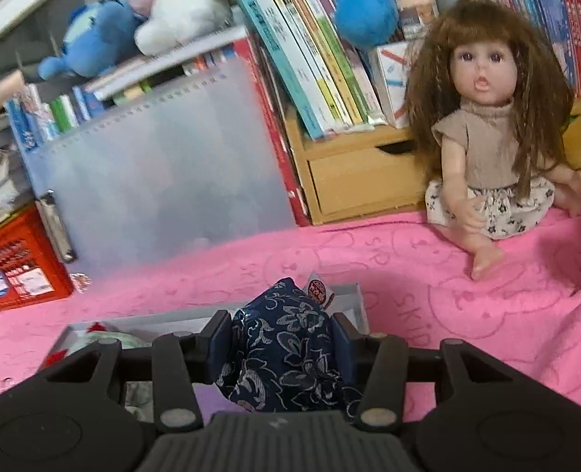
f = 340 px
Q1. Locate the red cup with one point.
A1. Can't see any red cup

